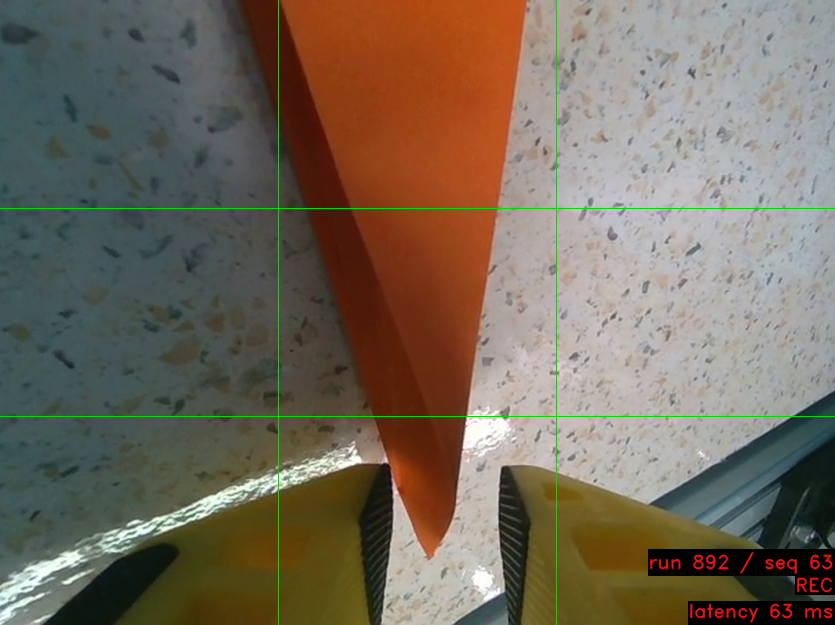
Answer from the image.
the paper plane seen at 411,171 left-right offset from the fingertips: 0.5 cm left
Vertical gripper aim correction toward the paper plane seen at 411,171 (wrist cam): Up
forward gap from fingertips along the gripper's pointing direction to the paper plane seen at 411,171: 1.0 cm
